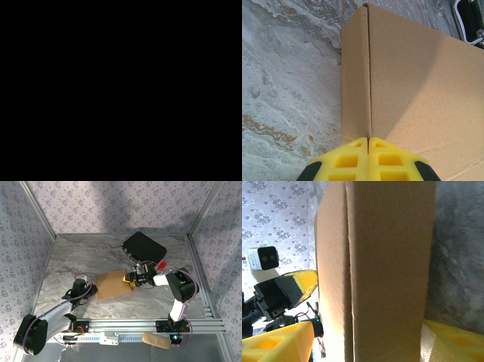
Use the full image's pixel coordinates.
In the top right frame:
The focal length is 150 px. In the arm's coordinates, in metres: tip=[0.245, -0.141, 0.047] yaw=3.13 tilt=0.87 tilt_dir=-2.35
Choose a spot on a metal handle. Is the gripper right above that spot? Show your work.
Metal handle: pixel (460, 23)
Spot straight below the gripper: (341, 139)
Error right in the image ≈ 0.268 m
Error up in the image ≈ 0.198 m
Image right, in the arm's axes = (cos(yaw), sin(yaw)) = (cos(3.13), sin(3.13)) = (-1.000, 0.012)
Image up, in the arm's axes = (-sin(yaw), cos(yaw)) = (-0.012, -1.000)
Move = error right × image right + error up × image up = 0.268 × (-1.000, 0.012) + 0.198 × (-0.012, -1.000) = (-0.270, -0.195) m
Target = tip + move = (0.245, -0.141) + (-0.270, -0.195) = (-0.025, -0.336) m
Distance to move = √((-0.270)² + (-0.195)²) = 0.333 m
Lined up (within 0.02 m)? 0.333 ≥ 0.02, so no
